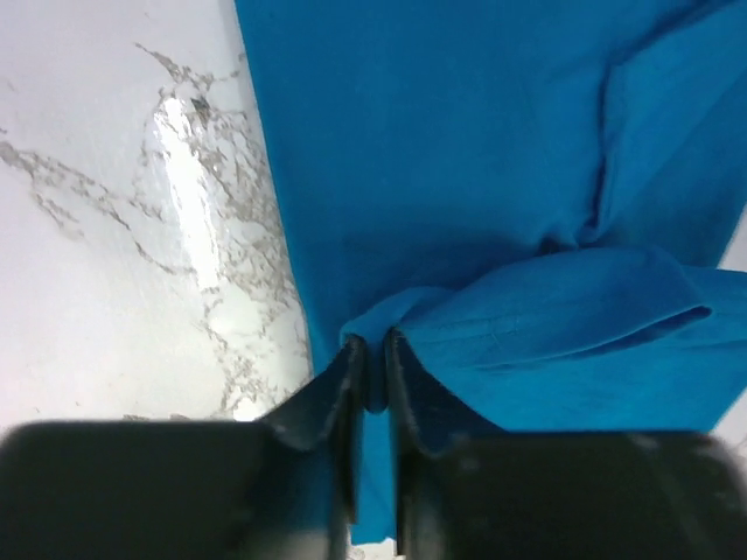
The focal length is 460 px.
**Which direction, left or right, aligns the end effector with the blue cloth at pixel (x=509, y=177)? Return JSON.**
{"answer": "right"}

**Tell me the distance from the camera to the blue cloth. Use inches. Return JSON.**
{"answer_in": 6.6}

